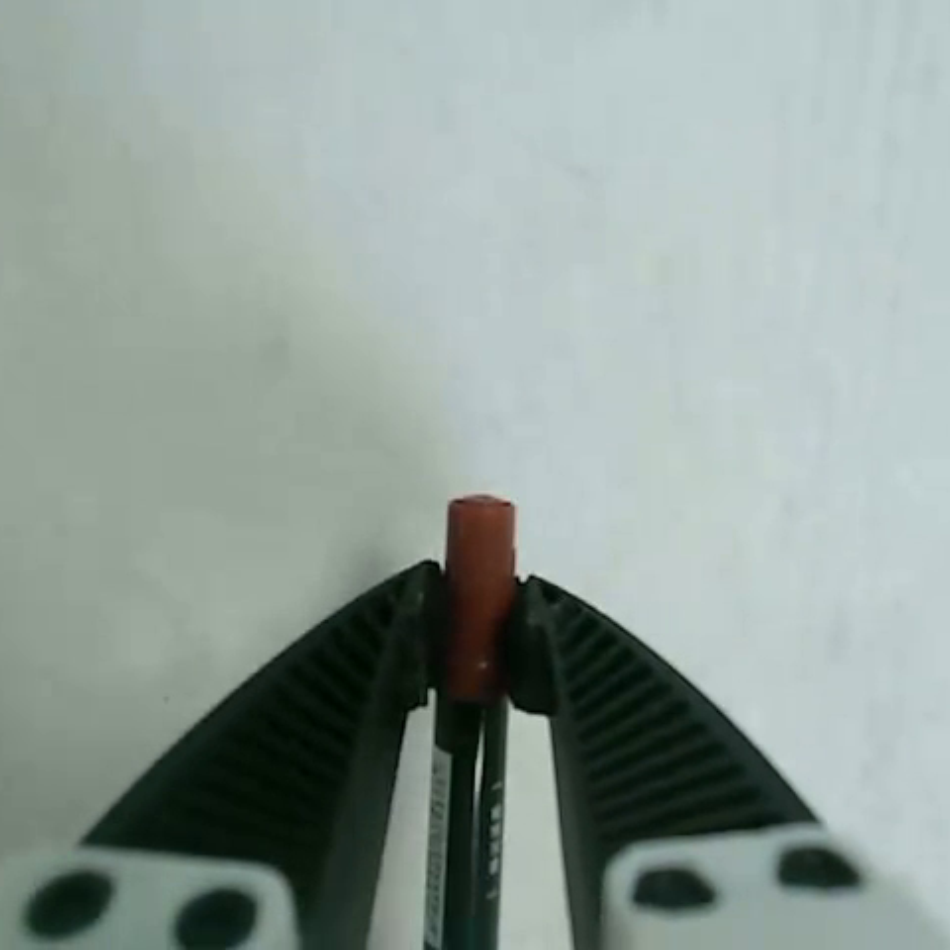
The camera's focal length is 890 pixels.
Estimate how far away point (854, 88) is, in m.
0.139
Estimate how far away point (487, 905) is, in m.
0.130
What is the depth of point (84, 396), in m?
0.147
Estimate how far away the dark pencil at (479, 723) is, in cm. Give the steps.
Actual span ≈ 1.0 cm
Edge pixels: (437, 721), (506, 725)
Span in pixels = √((506 - 437)² + (725 - 721)²) = 69 px
Depth = focal length · actual span / span in pixels = 890 · 1.0 / 69 = 12.9 cm
